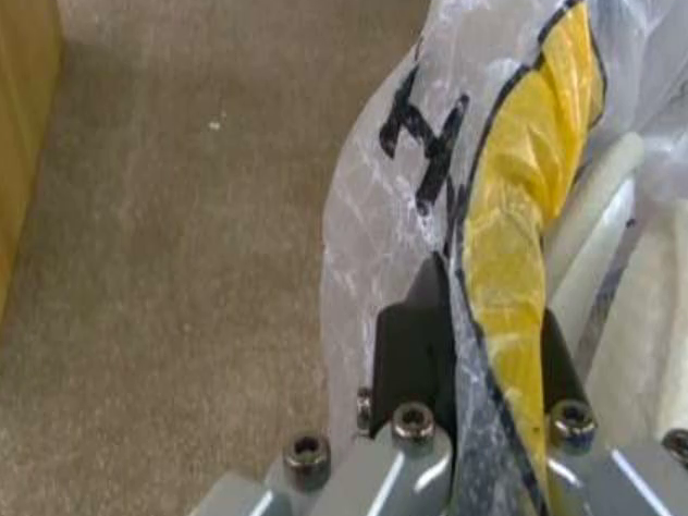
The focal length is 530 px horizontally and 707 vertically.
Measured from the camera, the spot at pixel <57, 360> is 47.1 cm away.
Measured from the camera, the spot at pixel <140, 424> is 45.2 cm away.
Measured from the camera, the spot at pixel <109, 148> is 60.9 cm away.
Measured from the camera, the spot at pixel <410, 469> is 9.2 cm away.
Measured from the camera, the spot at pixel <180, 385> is 47.5 cm away.
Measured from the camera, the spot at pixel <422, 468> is 9.3 cm away.
